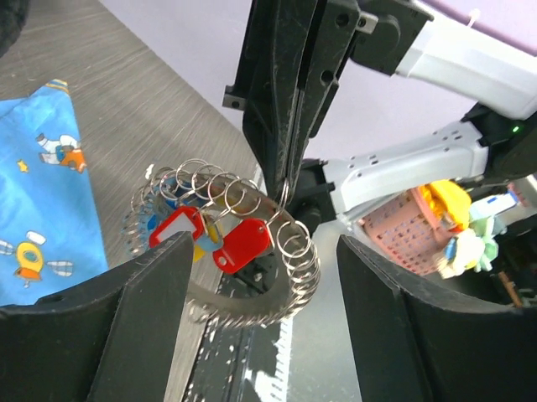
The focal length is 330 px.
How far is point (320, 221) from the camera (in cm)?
43.6
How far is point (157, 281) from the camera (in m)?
0.103
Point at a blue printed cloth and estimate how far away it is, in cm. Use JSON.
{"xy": [51, 240], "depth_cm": 29.0}
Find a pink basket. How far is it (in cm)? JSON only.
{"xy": [404, 226], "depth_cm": 81.9}
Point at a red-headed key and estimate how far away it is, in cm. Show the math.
Pixel: (248, 239)
Edges: (230, 232), (253, 259)
Span in the image = sqrt((253 - 230)**2 + (259 - 232)**2) = 35 px
True span ~ 2.2 cm
Depth = focal length * true span / span in the image = 330 * 2.2 / 35 = 20.7 cm
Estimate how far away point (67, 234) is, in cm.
30.5
